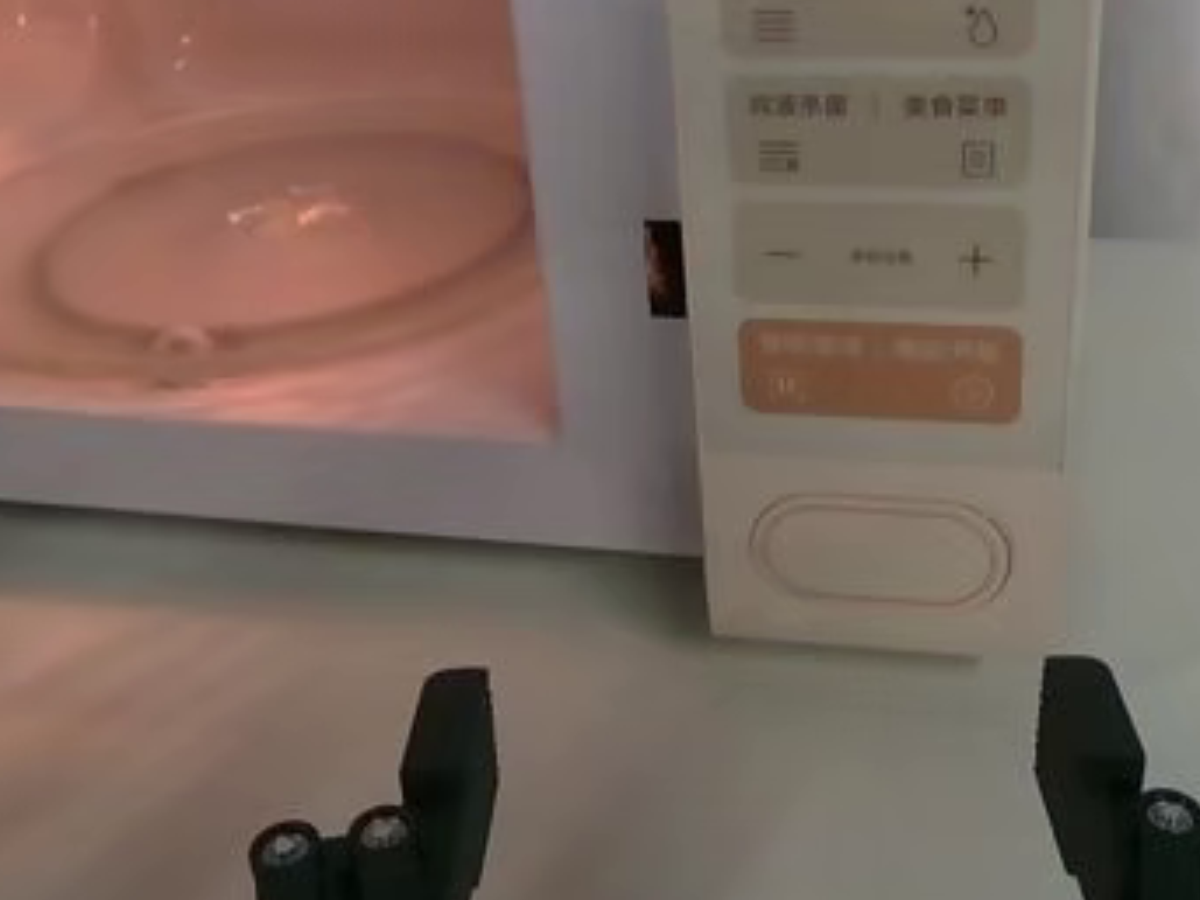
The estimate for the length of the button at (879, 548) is 57 mm.
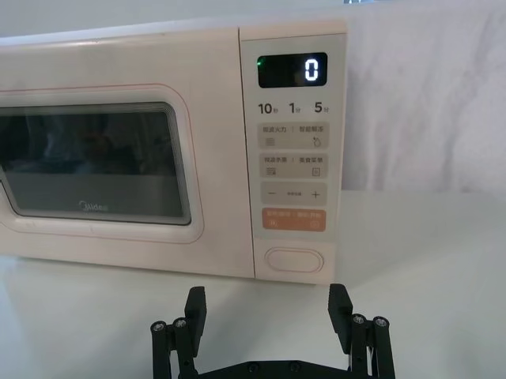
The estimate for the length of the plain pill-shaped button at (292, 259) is 57 mm.
